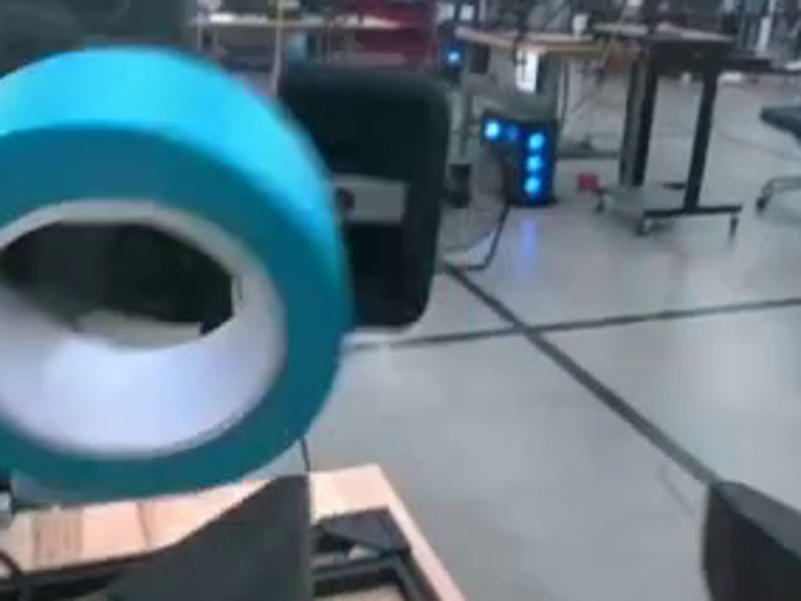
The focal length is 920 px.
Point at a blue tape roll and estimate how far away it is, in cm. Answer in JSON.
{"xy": [119, 134], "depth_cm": 11.0}
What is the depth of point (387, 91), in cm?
21.2
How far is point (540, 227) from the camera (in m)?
5.012
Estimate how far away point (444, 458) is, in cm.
267.1
